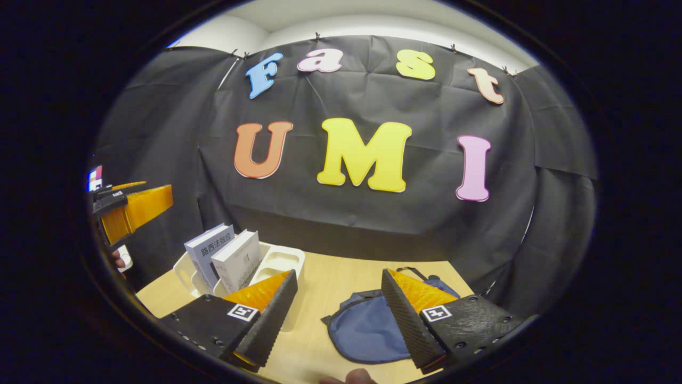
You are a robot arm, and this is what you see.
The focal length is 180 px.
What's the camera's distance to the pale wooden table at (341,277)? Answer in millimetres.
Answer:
630
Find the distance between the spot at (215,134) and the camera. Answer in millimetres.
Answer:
685
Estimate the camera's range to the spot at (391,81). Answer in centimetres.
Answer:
52.5
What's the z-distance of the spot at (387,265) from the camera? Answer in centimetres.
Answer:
71.4
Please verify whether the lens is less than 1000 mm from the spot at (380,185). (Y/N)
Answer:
Y
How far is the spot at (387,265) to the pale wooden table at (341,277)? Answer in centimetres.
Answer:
22.1
